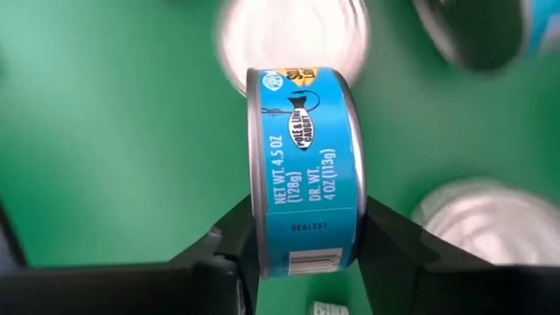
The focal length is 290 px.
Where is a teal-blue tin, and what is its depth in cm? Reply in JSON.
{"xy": [302, 166], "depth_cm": 8.5}
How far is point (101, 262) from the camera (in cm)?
27.1
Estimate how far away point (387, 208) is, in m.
0.088
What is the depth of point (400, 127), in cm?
19.3
